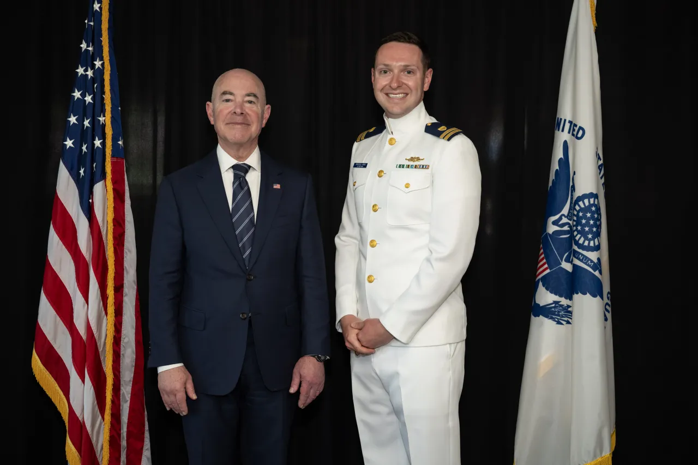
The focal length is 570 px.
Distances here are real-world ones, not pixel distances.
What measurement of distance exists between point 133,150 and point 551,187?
1947mm

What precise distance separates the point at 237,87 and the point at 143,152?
2.98 feet

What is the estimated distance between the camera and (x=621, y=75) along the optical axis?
269 cm

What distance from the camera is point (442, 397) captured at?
6.28 ft

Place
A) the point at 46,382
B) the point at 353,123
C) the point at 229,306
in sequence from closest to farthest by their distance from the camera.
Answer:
the point at 229,306, the point at 46,382, the point at 353,123

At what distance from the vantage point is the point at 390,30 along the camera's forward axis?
2.76 metres

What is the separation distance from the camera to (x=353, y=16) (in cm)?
277

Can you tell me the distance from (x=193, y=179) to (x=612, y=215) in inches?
75.4

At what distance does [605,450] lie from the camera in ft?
7.44

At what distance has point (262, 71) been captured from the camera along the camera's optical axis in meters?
2.76

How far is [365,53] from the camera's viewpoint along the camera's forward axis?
276 centimetres

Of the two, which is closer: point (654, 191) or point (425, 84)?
point (425, 84)

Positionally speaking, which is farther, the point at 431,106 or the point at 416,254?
the point at 431,106

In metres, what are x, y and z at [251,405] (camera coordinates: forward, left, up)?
(2.01, 0.34, -0.61)

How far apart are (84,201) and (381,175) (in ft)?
4.16

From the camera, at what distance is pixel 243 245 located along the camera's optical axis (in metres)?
2.00

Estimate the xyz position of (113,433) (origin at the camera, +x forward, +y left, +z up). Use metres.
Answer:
(2.38, 0.98, -0.83)

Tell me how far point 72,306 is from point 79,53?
48.2 inches

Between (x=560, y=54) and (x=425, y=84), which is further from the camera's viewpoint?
(x=560, y=54)

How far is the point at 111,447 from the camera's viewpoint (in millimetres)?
2373

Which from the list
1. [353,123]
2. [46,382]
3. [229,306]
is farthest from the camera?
[353,123]

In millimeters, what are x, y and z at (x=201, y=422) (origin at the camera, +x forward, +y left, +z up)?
(1968, 508, -653)

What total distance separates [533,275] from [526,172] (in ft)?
1.61
